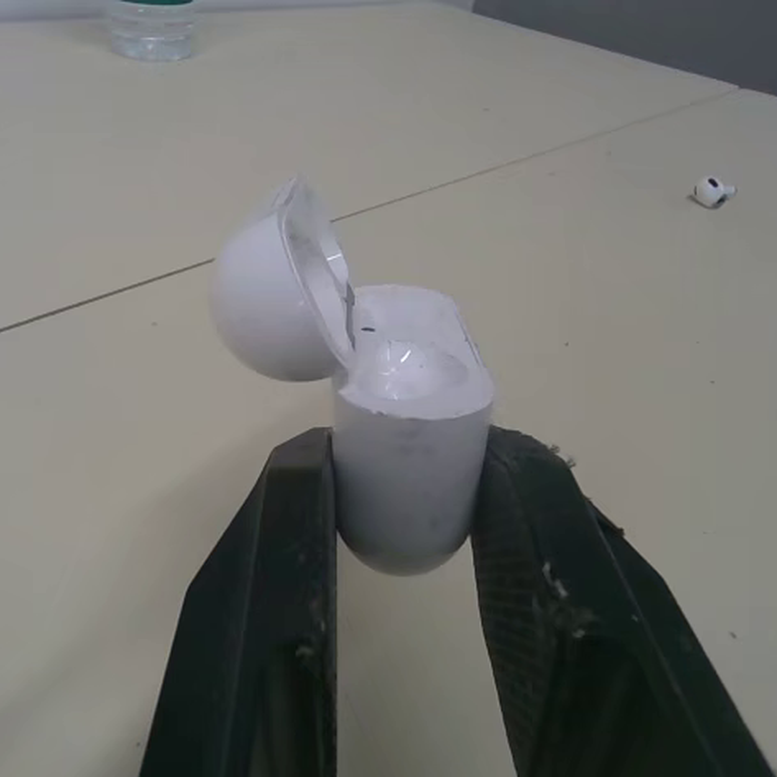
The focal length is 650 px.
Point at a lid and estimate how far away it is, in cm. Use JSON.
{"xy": [280, 291], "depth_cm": 7.4}
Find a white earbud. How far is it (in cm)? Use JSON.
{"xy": [712, 193], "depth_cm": 35.4}
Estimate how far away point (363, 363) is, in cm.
8.0
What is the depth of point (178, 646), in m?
0.061
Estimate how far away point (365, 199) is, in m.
0.305
